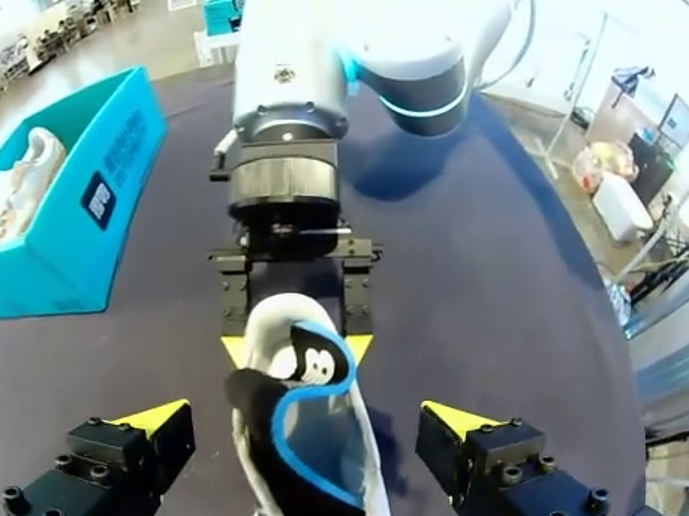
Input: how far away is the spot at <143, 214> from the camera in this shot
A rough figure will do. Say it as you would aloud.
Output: Thirty-six centimetres.
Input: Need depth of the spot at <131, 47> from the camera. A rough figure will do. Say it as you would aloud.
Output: Two hundred eighty-eight centimetres.
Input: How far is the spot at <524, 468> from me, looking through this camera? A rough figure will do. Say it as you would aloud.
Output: Six centimetres.
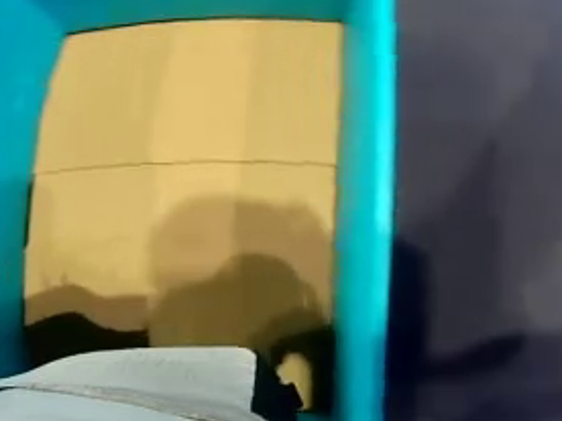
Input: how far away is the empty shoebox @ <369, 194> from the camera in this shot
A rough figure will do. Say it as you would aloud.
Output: Twenty-four centimetres.
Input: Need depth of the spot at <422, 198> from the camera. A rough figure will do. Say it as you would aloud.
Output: Thirty-six centimetres.
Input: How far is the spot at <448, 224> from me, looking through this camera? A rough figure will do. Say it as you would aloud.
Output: Thirty-six centimetres.
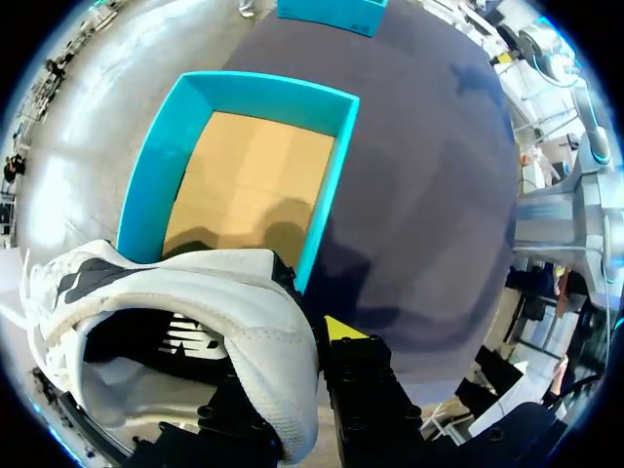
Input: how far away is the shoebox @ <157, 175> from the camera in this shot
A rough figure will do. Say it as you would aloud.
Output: Twenty-seven centimetres.
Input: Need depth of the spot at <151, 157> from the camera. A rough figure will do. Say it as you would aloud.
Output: Twenty-four centimetres.
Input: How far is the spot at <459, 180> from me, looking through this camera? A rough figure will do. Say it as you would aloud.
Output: Forty centimetres.
